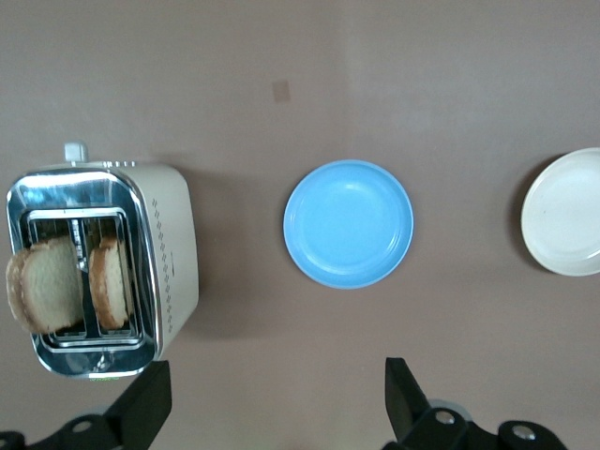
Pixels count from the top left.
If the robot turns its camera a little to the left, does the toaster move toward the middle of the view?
yes
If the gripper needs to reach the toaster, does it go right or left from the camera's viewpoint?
left
